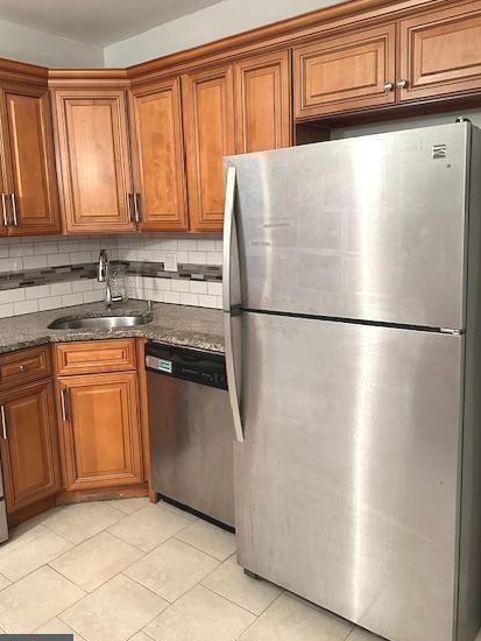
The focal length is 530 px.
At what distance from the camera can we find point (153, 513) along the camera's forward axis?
9.02 feet

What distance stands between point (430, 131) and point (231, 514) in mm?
1809

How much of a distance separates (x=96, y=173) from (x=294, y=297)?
1684mm

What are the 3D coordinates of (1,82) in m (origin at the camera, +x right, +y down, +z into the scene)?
(-1.20, -1.20, 2.62)

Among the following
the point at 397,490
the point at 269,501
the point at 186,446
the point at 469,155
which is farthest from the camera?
the point at 186,446

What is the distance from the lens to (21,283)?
10.2ft

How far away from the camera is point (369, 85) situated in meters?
2.01

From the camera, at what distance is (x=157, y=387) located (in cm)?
263

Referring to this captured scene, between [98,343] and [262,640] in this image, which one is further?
[98,343]

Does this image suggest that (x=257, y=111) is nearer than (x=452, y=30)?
No

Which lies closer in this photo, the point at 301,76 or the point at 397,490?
the point at 397,490

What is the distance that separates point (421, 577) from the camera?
170cm

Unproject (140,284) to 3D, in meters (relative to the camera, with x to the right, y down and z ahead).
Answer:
(-0.67, -0.24, 3.54)

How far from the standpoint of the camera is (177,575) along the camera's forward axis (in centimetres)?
228

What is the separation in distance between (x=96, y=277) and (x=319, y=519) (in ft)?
7.43

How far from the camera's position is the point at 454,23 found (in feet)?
5.90

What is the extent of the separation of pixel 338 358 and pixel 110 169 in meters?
1.88

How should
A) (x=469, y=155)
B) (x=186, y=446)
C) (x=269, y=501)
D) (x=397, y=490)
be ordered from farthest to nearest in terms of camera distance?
(x=186, y=446) → (x=269, y=501) → (x=397, y=490) → (x=469, y=155)

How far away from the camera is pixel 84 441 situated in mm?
2758

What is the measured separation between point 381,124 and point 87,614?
2351 millimetres

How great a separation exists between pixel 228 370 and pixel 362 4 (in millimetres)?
1447

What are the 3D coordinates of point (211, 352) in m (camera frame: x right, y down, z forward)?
(-0.13, 0.14, 2.37)

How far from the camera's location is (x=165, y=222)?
9.47 feet
